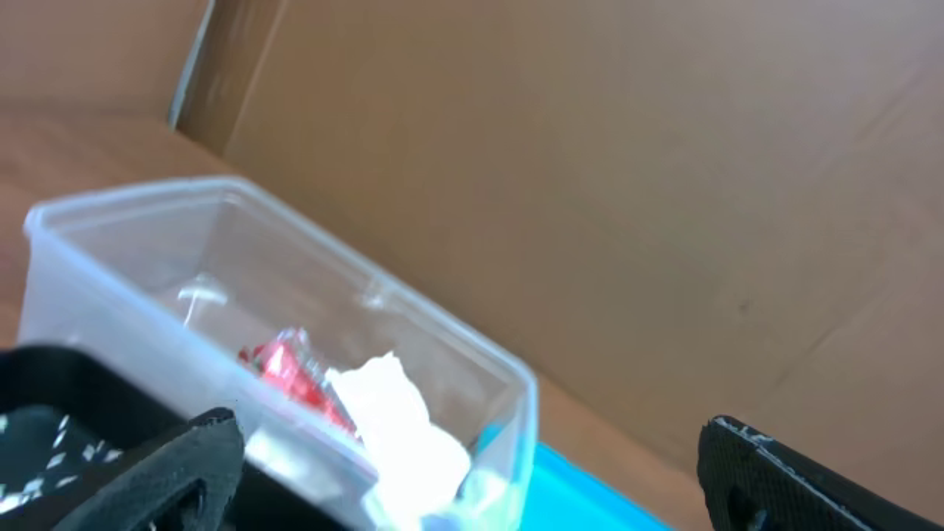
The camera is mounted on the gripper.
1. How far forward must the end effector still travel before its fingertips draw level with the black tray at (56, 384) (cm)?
Around 13.4 cm to go.
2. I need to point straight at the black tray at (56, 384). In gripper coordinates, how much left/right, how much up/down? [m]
The gripper should go 0.230 m left and 0.101 m down.
